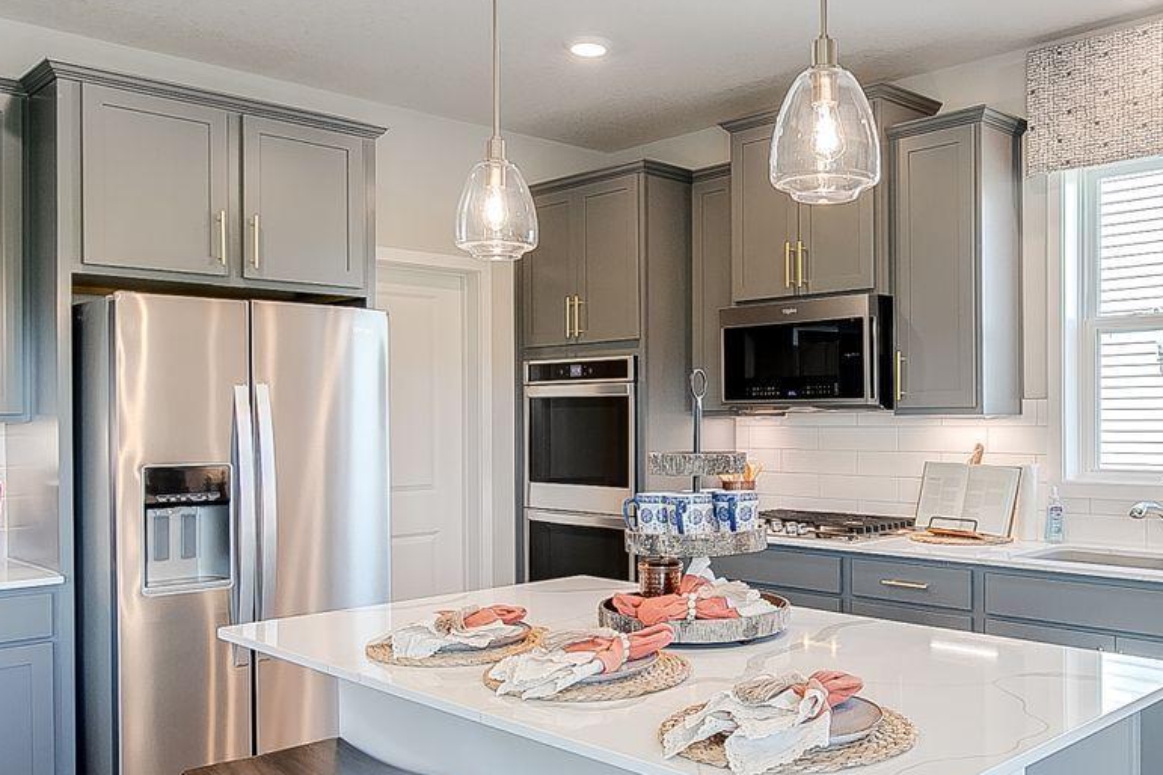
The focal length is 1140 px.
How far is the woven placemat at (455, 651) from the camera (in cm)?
214.6
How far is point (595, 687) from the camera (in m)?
1.906
